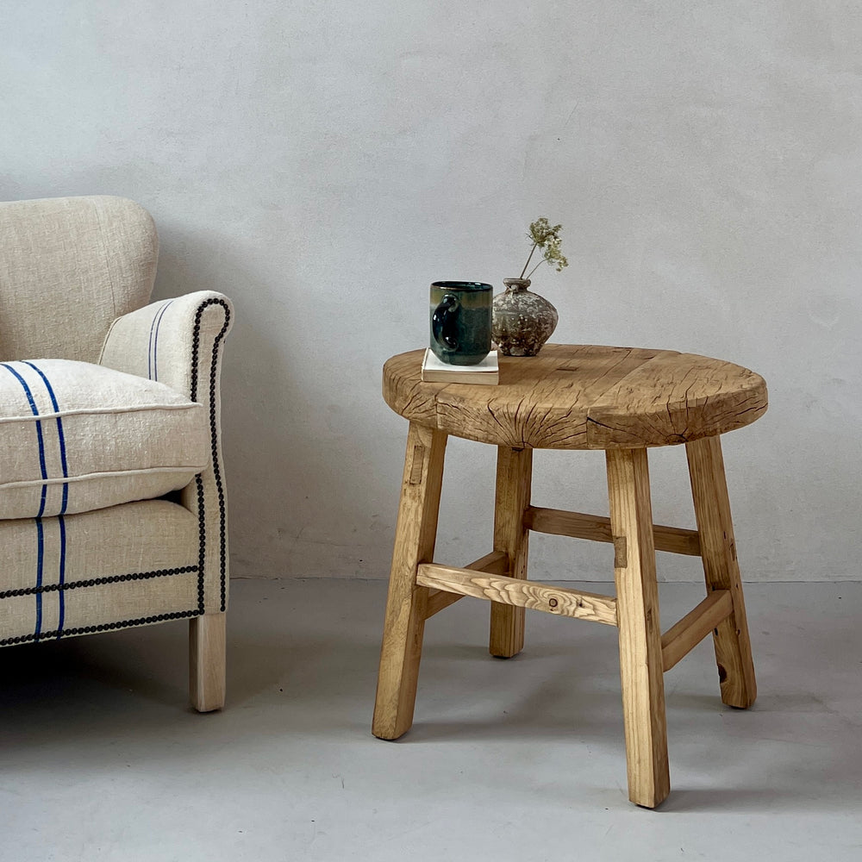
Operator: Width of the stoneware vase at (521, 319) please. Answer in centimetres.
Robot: About 10 cm
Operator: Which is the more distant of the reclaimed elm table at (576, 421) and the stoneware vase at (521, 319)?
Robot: The stoneware vase
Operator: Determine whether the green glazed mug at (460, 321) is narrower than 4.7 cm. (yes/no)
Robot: No
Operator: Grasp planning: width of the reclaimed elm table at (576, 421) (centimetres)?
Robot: About 44 cm
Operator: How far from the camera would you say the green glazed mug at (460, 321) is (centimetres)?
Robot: About 201 cm
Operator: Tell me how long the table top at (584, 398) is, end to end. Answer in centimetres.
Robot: About 49 cm
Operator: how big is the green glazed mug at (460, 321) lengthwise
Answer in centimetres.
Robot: About 11 cm
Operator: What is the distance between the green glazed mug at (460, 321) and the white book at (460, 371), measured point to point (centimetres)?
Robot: About 8 cm
